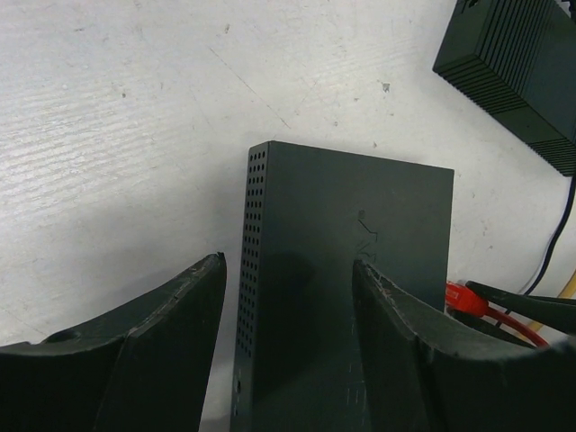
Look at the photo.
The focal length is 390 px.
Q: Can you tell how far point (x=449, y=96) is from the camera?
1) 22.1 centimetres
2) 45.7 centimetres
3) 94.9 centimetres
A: 1)
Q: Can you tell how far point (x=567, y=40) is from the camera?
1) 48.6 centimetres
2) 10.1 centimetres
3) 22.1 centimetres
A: 3)
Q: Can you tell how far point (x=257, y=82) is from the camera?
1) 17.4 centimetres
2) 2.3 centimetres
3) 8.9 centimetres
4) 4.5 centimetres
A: 1)
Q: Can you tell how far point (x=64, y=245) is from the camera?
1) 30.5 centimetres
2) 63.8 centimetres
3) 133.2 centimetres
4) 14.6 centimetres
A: 4)
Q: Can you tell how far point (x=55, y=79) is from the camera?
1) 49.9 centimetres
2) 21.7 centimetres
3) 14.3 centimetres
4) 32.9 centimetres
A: 3)
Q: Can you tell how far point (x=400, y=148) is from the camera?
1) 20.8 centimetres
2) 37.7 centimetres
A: 1)
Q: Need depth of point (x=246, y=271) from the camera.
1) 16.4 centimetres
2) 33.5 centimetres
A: 1)
